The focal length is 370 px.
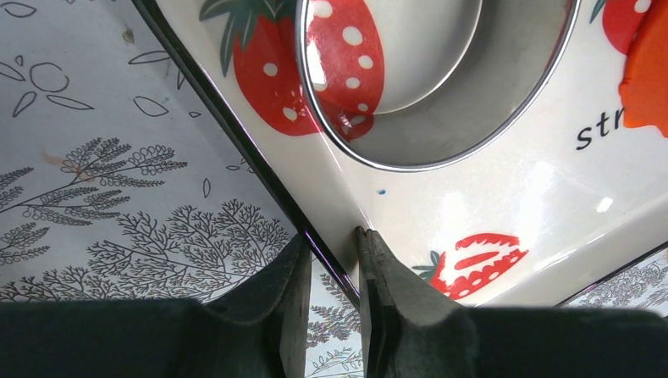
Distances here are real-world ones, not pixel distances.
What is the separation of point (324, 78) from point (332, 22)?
0.64 inches

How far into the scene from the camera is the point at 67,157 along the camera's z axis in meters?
0.108

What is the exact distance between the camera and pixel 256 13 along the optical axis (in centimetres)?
9.9

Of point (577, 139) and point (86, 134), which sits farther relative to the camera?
point (577, 139)

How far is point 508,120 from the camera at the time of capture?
126 millimetres

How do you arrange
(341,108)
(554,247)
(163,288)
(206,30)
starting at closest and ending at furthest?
(206,30)
(341,108)
(163,288)
(554,247)

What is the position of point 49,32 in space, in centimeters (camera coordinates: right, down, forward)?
(-7.1, -3.9, 9.2)

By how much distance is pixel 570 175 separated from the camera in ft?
0.548

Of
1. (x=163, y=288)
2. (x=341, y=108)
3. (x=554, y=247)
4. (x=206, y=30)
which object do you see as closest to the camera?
(x=206, y=30)

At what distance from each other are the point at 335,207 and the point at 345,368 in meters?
0.119

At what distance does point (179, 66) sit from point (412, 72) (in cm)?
7.2

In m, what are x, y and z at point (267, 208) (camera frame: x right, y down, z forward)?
(-0.025, 0.007, 0.137)

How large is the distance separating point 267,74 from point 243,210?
51 millimetres

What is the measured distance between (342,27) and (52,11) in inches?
2.87

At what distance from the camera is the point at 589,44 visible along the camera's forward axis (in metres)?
0.131

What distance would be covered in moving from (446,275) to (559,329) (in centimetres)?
15.8

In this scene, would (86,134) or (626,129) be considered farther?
(626,129)

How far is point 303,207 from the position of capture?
0.137m

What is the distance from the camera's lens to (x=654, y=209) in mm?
205

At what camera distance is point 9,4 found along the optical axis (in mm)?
87

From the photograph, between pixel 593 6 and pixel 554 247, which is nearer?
pixel 593 6

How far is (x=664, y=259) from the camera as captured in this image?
0.252 meters

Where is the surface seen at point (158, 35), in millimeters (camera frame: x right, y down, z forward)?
(-47, -41, 98)
